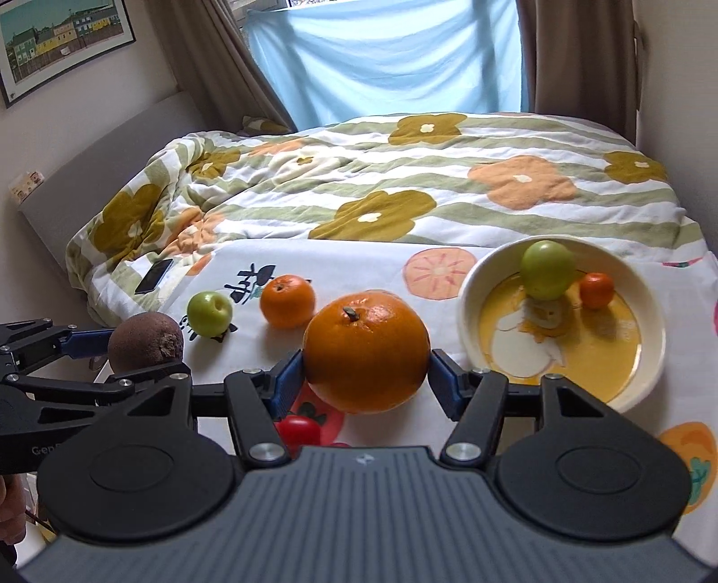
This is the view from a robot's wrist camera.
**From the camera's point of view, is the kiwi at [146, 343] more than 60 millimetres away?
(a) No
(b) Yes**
b

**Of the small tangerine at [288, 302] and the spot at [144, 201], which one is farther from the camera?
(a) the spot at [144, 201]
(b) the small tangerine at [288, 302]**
a

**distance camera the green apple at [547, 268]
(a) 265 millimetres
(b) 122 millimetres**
a

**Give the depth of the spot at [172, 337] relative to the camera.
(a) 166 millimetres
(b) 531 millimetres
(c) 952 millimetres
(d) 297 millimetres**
a

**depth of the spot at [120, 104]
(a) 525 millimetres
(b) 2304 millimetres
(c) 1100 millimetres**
c

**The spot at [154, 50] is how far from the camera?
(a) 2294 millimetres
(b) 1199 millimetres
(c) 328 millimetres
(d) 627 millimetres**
b

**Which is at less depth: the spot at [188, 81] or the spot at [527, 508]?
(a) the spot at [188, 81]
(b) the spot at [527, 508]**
b

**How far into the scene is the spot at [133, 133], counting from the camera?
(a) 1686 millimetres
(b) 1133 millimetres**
b

